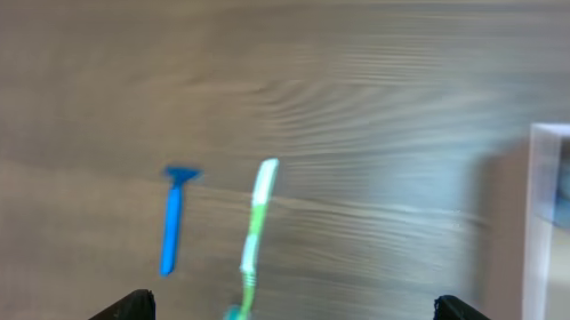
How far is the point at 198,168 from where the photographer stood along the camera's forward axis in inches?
16.11

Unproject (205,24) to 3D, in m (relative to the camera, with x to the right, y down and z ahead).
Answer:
(-0.091, -0.154, 0.433)

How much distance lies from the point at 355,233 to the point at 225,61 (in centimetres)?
23.5

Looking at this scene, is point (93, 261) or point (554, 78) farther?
point (93, 261)

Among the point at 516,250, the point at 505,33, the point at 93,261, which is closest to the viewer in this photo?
the point at 516,250

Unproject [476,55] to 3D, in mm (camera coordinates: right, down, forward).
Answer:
(191, -104, 366)

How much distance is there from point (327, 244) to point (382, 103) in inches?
6.03

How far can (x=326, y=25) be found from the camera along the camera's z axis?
0.403 meters

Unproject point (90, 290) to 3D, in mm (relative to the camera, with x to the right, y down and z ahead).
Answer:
(-218, 147, 415)

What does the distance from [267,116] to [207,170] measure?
0.291 feet

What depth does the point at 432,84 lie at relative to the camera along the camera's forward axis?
1.217ft

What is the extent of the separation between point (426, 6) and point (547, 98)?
0.149 metres

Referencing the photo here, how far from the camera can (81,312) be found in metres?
0.413

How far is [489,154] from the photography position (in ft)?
1.146

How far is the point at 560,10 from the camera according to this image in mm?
355

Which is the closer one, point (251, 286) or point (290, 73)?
point (251, 286)

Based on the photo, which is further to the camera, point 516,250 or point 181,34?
point 181,34

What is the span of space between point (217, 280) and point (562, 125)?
0.372 meters

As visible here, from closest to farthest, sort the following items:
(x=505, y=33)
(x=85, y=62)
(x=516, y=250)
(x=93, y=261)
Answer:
(x=516, y=250) → (x=505, y=33) → (x=93, y=261) → (x=85, y=62)

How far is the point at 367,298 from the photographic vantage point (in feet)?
1.160

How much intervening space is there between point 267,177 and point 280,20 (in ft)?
0.573

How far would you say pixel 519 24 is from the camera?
1.185 feet

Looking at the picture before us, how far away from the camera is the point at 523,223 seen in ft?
1.095
